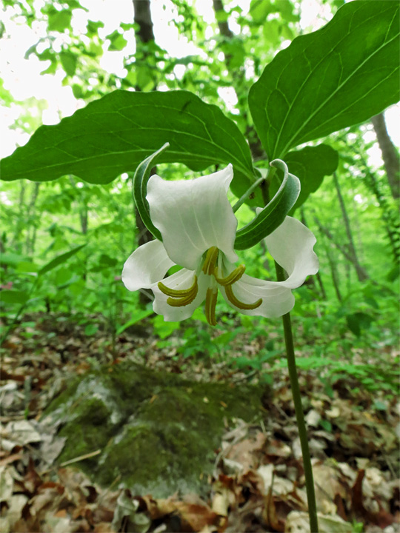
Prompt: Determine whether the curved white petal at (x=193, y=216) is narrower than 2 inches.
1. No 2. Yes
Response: 2

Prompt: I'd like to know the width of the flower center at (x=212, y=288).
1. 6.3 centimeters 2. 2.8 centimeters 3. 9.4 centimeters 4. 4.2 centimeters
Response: 4

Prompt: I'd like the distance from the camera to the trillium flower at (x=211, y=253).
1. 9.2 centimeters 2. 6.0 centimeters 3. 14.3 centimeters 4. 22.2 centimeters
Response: 3

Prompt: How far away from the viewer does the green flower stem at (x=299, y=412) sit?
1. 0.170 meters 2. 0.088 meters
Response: 1

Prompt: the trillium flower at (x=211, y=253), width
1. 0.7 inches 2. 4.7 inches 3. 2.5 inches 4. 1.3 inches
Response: 3

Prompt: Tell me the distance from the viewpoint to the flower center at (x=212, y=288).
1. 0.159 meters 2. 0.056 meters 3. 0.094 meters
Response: 1

